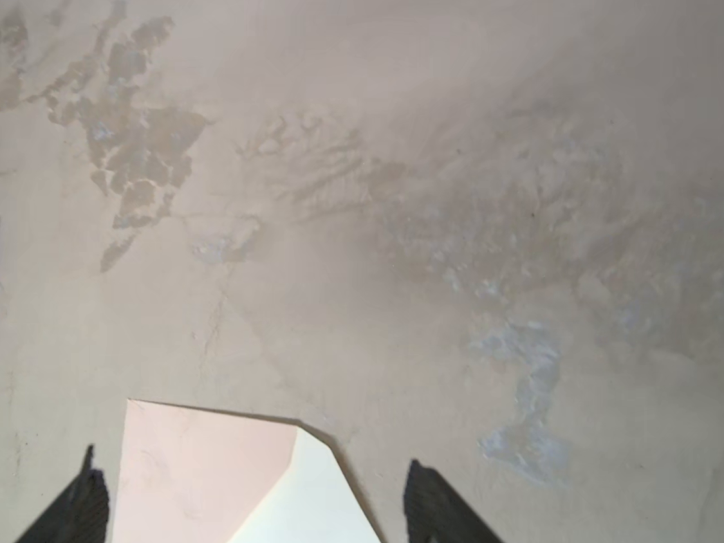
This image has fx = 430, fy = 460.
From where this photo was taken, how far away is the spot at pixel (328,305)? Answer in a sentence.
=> It's about 22.0 centimeters away.
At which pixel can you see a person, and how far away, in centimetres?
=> I can't tell, because I don't see any person.
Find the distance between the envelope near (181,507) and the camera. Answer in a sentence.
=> It's 22.0 centimeters away.
